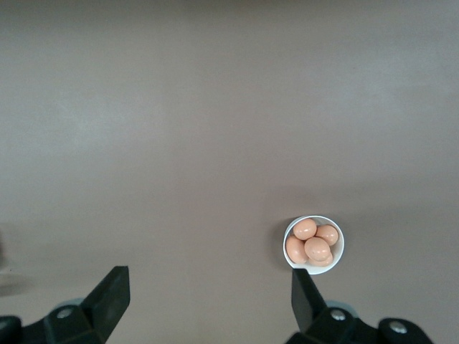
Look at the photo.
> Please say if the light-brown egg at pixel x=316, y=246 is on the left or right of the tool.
In this image, the light-brown egg at pixel x=316, y=246 sits on the gripper's right.
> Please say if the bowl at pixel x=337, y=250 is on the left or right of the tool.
In this image, the bowl at pixel x=337, y=250 sits on the gripper's right.
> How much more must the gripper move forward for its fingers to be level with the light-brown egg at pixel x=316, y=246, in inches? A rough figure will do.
Moving straight along its axis, the tool tip reaches the level of the light-brown egg at pixel x=316, y=246 after 13 in.
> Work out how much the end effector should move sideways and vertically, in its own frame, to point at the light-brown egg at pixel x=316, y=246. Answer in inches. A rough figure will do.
To line the gripper up with the light-brown egg at pixel x=316, y=246 in its own frame, it should move 7 in to the right and 5 in down.
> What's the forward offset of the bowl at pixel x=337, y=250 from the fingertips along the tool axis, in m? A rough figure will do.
Looking down the gripper's axis, the fingertips are behind the bowl at pixel x=337, y=250 by 0.36 m.
